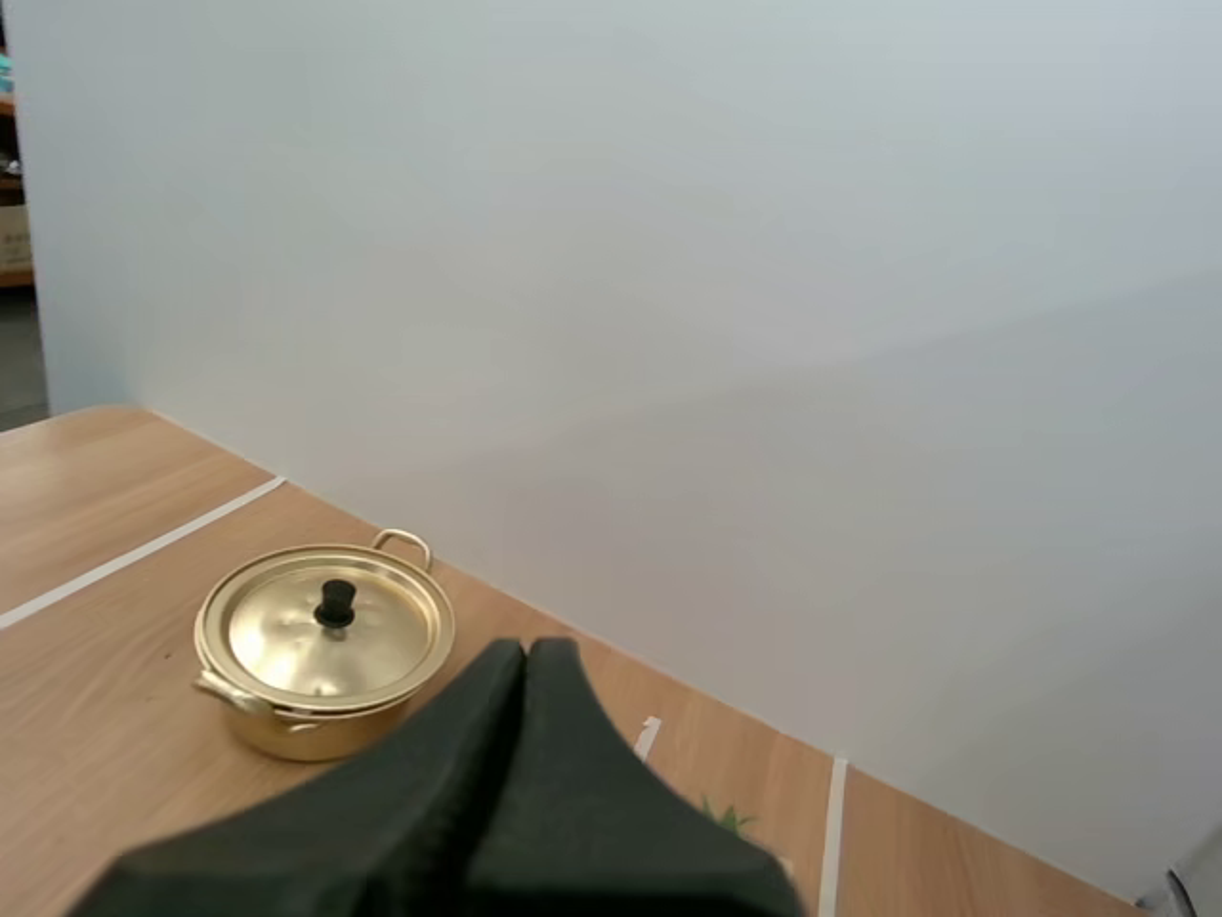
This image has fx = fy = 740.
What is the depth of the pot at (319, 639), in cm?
48.4
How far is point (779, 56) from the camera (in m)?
0.479
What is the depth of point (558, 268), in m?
0.583
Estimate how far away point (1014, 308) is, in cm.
48.6
